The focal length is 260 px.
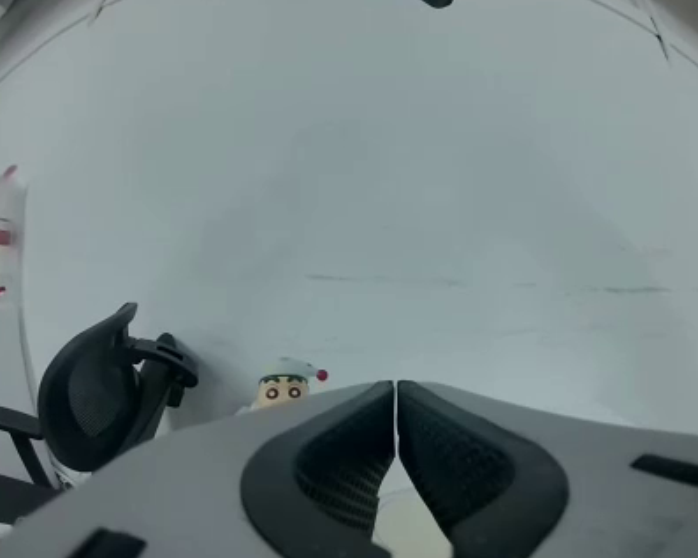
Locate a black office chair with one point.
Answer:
(95, 396)

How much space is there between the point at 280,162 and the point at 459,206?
1.297ft

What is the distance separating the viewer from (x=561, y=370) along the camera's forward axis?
50.7 cm

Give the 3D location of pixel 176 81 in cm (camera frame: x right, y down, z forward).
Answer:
(-49.0, -51.4, 55.9)

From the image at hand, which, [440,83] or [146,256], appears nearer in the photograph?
[440,83]

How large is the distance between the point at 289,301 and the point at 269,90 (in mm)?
489

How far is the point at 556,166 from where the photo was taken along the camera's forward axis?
48.1 cm

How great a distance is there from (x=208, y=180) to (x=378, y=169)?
0.386 meters

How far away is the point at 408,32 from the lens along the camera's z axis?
495mm

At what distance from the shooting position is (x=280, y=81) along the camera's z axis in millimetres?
531

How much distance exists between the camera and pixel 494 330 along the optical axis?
516 mm

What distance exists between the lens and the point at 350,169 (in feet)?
1.721

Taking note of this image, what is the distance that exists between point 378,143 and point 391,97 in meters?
0.121

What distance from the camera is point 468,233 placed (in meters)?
0.510

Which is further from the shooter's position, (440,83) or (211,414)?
(211,414)

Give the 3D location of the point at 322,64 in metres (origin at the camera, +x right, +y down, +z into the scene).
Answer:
(-0.079, -0.504, 0.519)

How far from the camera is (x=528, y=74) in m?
0.471

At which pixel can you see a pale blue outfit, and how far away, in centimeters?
(287, 386), 28.0 centimeters
